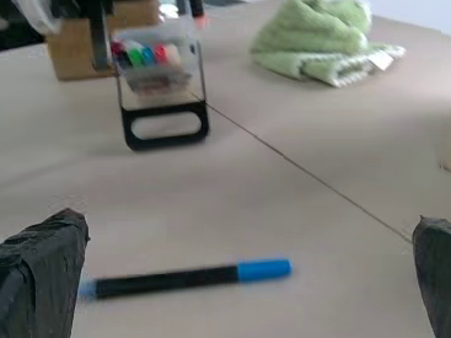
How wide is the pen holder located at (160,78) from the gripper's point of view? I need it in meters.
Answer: 0.079 meters
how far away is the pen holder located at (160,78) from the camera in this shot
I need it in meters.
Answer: 0.435 meters
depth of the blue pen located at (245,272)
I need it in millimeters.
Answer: 291 millimeters
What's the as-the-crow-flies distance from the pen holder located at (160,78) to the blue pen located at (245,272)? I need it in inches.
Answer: 8.6 inches
